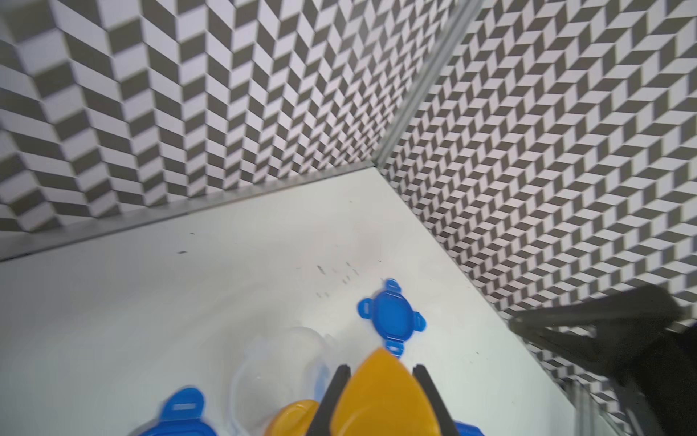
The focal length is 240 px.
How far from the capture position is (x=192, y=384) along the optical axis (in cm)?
25.3

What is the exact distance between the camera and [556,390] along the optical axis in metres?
0.53

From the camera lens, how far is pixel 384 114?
57.5 centimetres

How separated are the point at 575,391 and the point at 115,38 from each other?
2.996 ft

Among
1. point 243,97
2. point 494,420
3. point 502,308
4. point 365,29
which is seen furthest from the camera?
point 502,308

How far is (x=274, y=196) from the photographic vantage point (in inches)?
17.59

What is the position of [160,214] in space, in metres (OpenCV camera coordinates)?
(-0.286, -0.024, 0.333)

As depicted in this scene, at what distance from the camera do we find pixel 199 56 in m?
0.25

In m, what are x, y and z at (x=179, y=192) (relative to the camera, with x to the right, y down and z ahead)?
(-0.272, -0.055, 0.347)

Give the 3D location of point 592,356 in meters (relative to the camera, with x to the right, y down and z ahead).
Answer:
(0.145, 0.075, 0.159)

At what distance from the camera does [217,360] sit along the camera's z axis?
0.898 feet

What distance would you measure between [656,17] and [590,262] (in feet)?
1.22

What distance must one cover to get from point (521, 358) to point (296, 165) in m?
0.61

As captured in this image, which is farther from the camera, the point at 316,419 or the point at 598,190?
the point at 598,190

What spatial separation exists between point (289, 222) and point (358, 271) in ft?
0.48

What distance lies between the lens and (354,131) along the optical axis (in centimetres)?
54.2

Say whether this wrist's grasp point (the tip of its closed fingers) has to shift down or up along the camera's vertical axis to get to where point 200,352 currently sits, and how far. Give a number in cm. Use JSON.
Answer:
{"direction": "down", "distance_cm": 7.3}

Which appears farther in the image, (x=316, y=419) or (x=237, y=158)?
(x=237, y=158)

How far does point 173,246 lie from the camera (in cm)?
31.7

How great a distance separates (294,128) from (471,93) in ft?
1.24

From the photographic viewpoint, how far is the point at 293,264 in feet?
1.27

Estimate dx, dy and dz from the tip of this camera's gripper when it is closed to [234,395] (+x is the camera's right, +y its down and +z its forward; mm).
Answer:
(-148, 114, 169)

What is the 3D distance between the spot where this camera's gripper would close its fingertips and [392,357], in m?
0.01

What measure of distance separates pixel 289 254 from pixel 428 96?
1.525ft

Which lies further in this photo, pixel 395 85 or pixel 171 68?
pixel 395 85

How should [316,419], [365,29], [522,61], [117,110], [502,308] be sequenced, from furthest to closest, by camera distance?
[502,308] → [522,61] → [365,29] → [117,110] → [316,419]

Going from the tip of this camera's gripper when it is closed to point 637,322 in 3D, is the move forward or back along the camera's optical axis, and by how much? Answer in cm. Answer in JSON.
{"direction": "forward", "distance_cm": 4.0}
